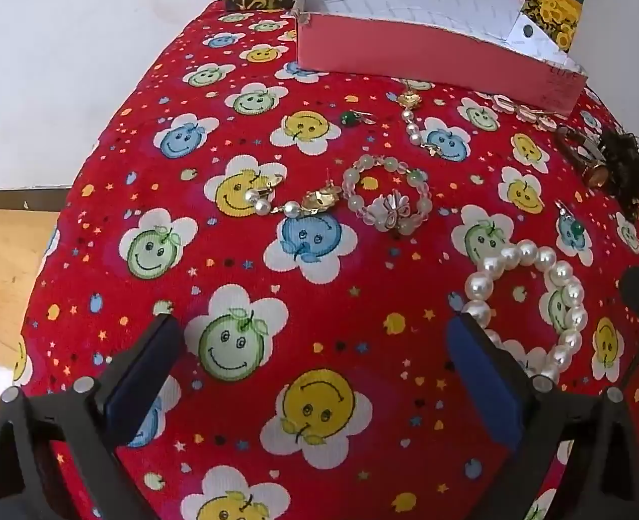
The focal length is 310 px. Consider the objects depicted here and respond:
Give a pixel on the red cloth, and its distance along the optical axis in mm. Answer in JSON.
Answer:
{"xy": [366, 294], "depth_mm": 125}

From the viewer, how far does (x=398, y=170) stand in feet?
0.51

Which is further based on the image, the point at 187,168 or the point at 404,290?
the point at 187,168

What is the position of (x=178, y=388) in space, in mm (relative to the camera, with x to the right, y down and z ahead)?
(-54, 51, 104)

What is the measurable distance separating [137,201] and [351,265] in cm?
11.4

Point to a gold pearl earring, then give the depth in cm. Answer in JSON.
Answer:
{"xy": [293, 209], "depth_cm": 13.6}

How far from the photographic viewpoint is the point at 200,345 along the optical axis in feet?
0.37

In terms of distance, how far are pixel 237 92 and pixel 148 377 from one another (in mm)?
180

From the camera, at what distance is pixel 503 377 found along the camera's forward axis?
7.1 centimetres

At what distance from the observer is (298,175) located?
5.99 inches

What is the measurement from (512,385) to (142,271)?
0.15m

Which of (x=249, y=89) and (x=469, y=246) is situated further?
(x=249, y=89)

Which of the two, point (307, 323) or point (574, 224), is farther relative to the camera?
point (574, 224)

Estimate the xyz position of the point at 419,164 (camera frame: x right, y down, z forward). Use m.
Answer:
(0.057, -0.053, 0.161)

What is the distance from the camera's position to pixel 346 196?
5.65 inches

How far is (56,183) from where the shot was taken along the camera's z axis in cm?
62.7

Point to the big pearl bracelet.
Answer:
(530,309)

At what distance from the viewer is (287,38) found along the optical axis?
0.741ft

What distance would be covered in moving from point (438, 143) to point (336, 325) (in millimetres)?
127

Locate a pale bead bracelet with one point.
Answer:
(386, 200)

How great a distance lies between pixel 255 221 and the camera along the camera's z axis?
0.14 metres
